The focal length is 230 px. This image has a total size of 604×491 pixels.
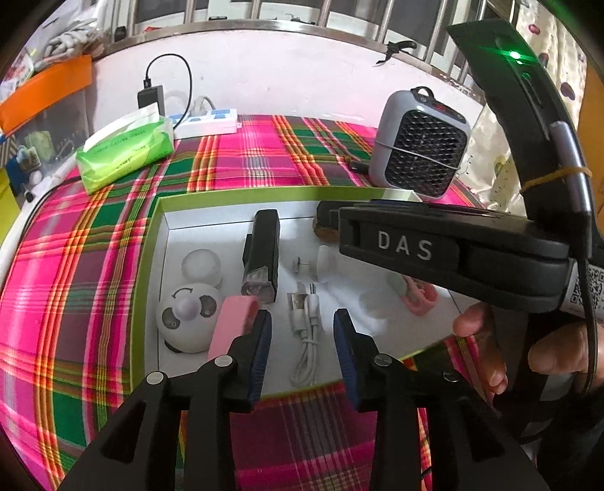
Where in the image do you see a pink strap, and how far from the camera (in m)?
(230, 324), 0.115 m

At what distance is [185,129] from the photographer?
29.5cm

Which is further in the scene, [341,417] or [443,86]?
[443,86]

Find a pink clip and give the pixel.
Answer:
(416, 298)

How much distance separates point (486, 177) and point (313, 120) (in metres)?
0.564

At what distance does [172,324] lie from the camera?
0.114m

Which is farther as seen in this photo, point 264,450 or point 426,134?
point 426,134

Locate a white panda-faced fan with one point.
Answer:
(186, 315)

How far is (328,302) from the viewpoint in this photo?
0.526ft

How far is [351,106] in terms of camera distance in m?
0.452

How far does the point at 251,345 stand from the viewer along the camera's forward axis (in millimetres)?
89

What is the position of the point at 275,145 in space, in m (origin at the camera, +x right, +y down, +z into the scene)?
(-0.038, -0.164, 0.313)

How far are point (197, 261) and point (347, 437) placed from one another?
0.471ft

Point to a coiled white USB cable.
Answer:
(305,332)

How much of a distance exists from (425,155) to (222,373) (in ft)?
0.903

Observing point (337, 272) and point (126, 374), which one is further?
point (337, 272)

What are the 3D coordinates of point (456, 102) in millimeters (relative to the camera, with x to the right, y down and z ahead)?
(436, -435, 436)

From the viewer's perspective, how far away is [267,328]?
0.358 feet

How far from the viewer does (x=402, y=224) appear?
0.065 m

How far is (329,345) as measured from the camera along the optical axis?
0.459 ft

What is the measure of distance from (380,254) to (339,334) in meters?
0.048

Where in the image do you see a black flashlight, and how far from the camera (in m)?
(262,253), 0.145 m
